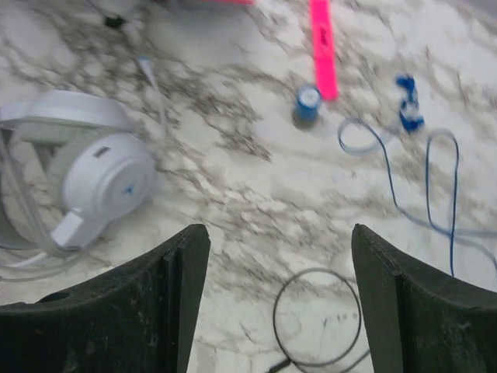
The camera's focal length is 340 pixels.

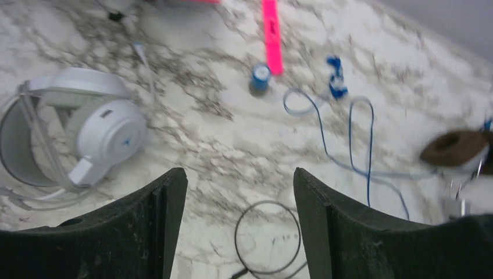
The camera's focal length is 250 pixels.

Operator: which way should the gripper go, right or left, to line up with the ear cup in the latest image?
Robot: left
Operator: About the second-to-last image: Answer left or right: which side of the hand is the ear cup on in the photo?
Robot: left
